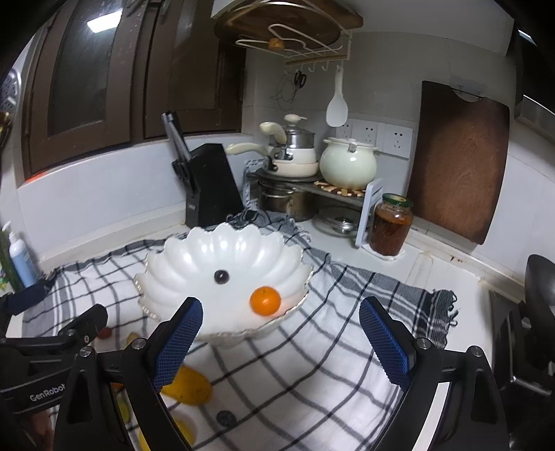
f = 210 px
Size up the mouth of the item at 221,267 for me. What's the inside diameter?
27.3 centimetres
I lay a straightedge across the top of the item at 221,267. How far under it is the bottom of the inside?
6.1 centimetres
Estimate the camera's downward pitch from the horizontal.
25°
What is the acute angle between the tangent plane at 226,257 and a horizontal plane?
37°
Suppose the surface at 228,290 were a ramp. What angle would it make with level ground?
3°
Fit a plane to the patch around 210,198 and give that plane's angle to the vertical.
1°
